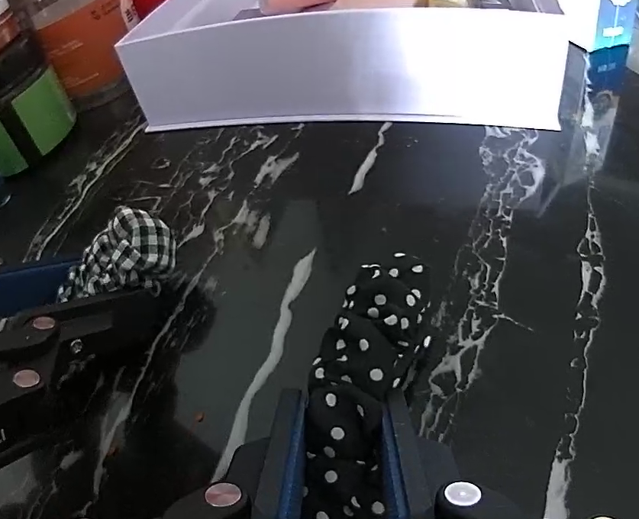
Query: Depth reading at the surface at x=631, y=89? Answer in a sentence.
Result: The depth of the surface at x=631, y=89 is 21 cm.
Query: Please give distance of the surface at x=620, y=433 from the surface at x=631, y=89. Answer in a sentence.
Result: The surface at x=620, y=433 and the surface at x=631, y=89 are 20 cm apart.
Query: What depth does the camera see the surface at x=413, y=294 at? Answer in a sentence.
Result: Judging by eye, the surface at x=413, y=294 is 13 cm from the camera.
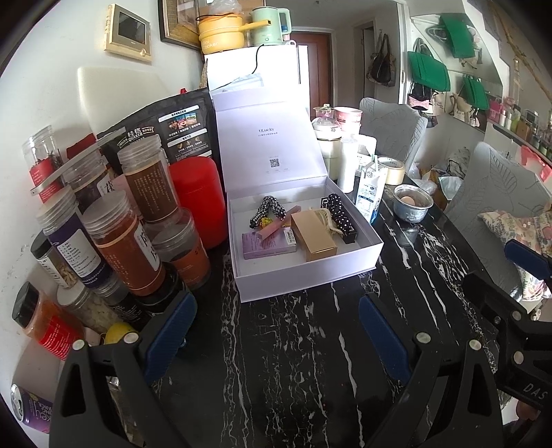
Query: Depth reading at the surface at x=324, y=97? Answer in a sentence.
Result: The depth of the surface at x=324, y=97 is 325 cm.
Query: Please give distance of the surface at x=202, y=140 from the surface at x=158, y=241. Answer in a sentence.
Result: The surface at x=202, y=140 and the surface at x=158, y=241 are 24 cm apart.
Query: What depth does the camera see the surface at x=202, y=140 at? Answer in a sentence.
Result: Judging by eye, the surface at x=202, y=140 is 38 cm from the camera.
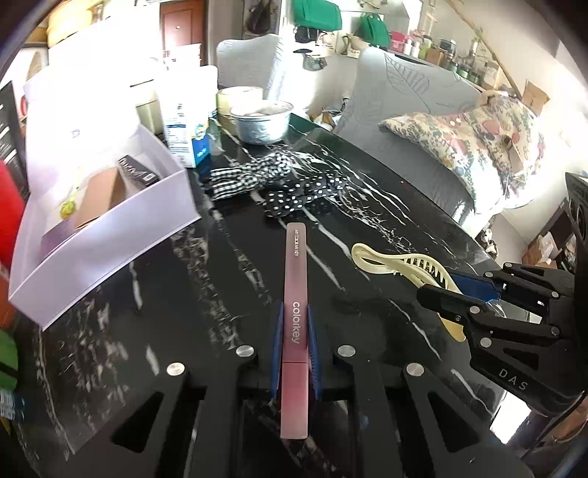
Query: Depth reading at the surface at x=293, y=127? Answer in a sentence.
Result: The depth of the surface at x=293, y=127 is 37 cm.
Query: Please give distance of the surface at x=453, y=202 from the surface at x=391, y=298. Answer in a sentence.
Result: The surface at x=453, y=202 and the surface at x=391, y=298 are 33 cm apart.
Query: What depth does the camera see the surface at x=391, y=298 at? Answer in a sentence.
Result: Judging by eye, the surface at x=391, y=298 is 17 cm from the camera.
